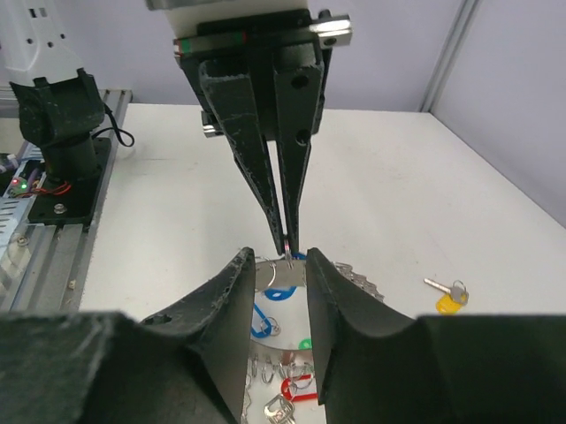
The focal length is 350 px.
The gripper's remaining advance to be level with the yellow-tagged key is 94 mm.
